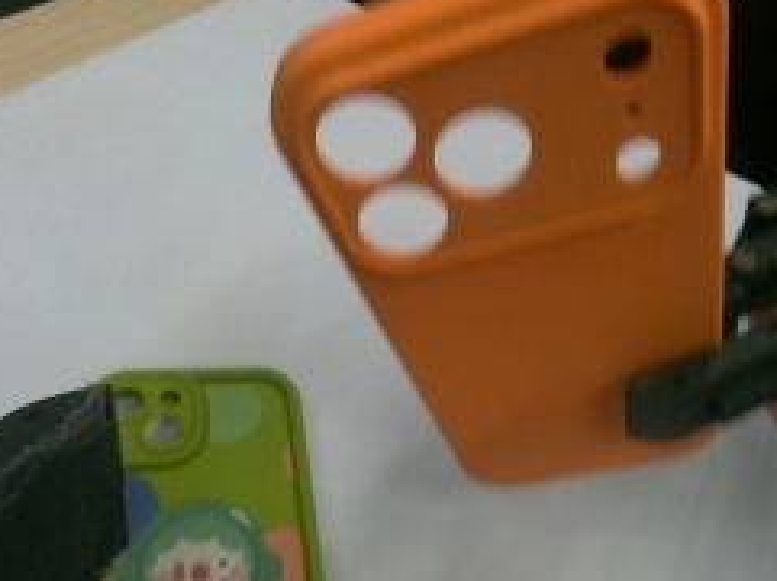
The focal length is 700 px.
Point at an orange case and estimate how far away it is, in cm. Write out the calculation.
Position in the image: (536, 282)
Edges: (330, 229), (720, 229)
Size in pixels = 720 - 330 = 390 px
True size ~ 7.6 cm
Depth = focal length * true size / size in pixels = 700 * 7.6 / 390 = 13.6 cm
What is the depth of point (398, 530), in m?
0.246
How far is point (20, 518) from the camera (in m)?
0.065
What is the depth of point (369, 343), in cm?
29.9
